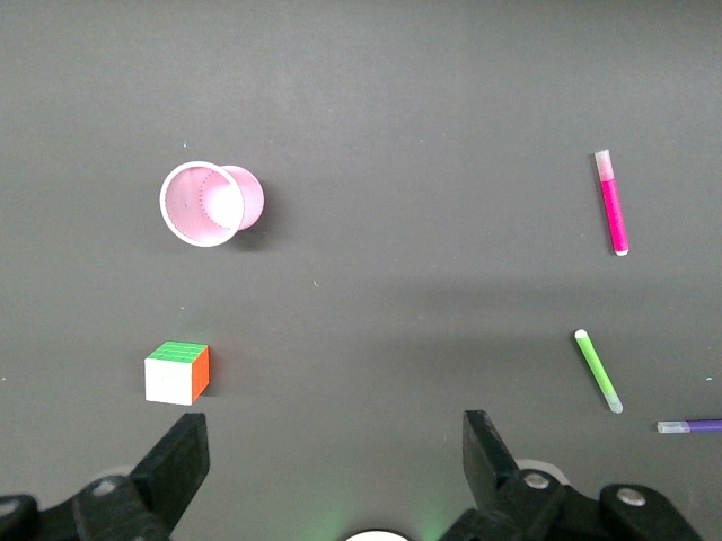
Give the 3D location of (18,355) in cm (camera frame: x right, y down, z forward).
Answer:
(-49.9, 11.6, 62.5)

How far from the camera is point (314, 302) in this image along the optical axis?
586mm

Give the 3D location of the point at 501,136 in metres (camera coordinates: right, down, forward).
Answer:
(0.165, -0.167, 0.524)

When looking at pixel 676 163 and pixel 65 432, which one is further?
pixel 65 432

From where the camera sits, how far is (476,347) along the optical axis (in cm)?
59.1

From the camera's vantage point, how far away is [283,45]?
0.510m

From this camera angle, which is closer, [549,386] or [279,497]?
[549,386]

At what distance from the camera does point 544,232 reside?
21.63 inches

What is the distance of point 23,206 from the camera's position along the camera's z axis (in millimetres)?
571

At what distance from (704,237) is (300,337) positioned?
1.747 feet

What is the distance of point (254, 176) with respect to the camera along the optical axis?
54.5 cm

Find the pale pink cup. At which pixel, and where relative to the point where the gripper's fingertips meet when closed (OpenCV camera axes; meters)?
(213, 203), offset (-0.180, -0.153, 0.385)

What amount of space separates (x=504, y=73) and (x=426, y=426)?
1.548 feet

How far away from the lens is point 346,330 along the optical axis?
23.36 inches

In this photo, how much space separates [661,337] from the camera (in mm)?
575

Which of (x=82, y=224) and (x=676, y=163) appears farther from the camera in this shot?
(x=82, y=224)

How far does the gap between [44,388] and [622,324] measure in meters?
0.819

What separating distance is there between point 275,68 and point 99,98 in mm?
223
